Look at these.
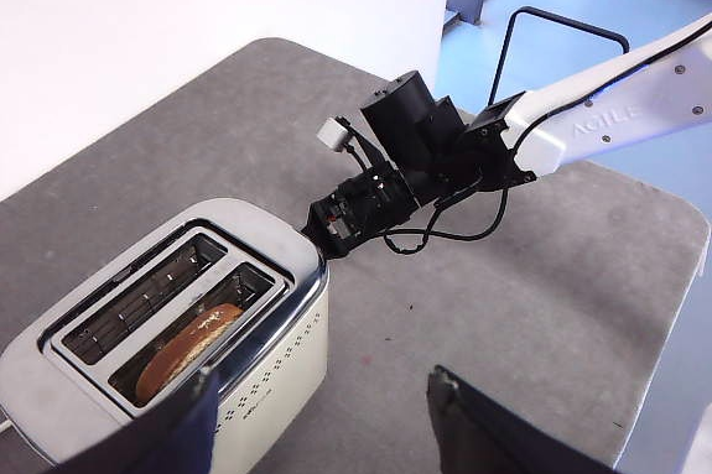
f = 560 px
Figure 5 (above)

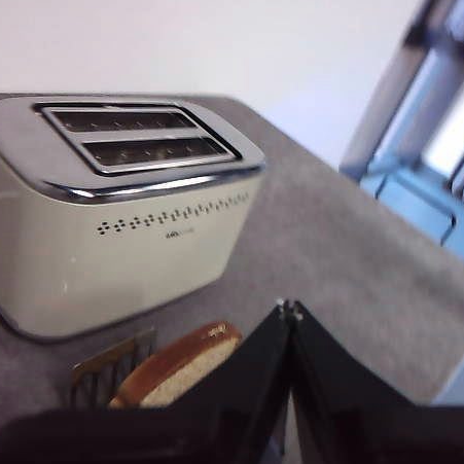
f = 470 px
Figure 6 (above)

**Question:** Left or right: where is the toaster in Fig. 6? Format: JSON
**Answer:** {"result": "left"}

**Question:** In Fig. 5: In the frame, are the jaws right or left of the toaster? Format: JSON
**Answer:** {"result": "right"}

